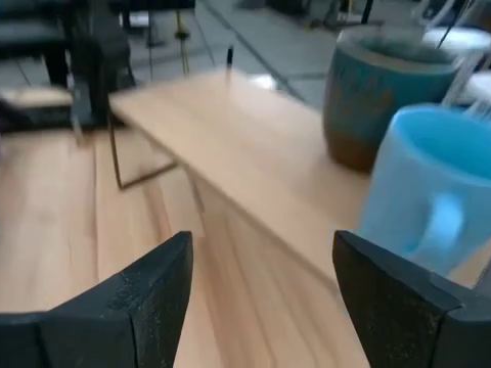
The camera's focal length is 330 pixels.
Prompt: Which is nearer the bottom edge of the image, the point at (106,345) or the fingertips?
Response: the point at (106,345)

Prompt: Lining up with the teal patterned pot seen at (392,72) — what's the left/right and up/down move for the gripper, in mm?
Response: right 105; up 49

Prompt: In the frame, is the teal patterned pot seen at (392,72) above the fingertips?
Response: yes

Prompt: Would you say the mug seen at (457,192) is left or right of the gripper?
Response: right

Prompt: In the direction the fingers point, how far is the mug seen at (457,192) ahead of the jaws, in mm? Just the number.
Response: 64

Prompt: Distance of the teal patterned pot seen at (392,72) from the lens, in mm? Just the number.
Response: 242

